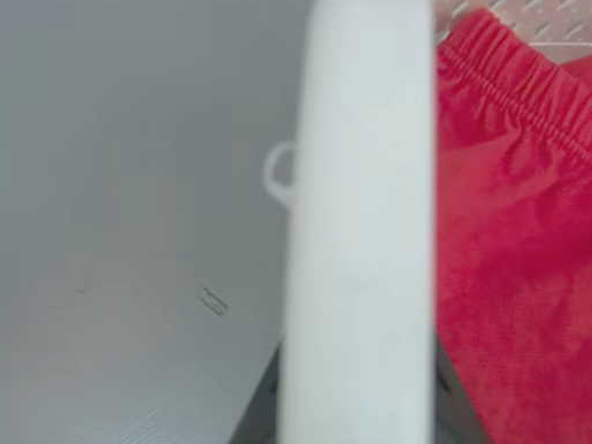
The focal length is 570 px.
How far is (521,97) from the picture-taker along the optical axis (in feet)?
0.452

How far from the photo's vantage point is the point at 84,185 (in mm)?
199

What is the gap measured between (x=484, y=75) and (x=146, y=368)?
14.2 cm

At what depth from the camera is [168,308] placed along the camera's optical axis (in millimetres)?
197

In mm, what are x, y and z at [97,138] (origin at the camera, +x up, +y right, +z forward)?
(29, -69, 206)

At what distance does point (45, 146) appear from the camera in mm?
203

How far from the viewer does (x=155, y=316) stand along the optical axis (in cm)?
19.6

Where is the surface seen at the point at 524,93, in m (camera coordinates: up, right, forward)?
(0.032, 0.056, 0.138)

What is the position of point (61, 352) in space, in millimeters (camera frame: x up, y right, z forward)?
(-43, -76, 185)

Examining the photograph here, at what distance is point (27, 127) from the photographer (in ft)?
0.674

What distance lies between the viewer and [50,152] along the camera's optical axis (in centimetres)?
20.2

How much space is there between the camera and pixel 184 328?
0.650ft

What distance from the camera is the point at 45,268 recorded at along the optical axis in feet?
0.624

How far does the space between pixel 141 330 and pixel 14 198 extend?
6.2 centimetres
